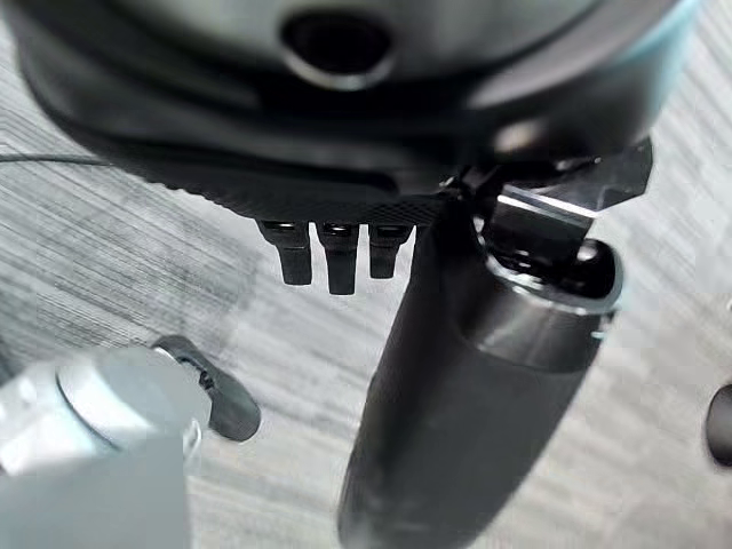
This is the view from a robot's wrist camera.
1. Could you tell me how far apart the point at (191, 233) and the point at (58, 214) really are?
about 16.0 cm
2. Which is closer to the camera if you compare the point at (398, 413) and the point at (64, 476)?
the point at (398, 413)
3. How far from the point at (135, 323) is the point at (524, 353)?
about 56.9 cm
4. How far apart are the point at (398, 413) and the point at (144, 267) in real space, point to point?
about 52.9 cm
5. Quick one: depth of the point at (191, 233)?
about 49.7 cm
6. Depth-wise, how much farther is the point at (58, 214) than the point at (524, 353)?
about 38.9 cm
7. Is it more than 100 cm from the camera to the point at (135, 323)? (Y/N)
N
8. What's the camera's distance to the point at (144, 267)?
about 48.7 cm
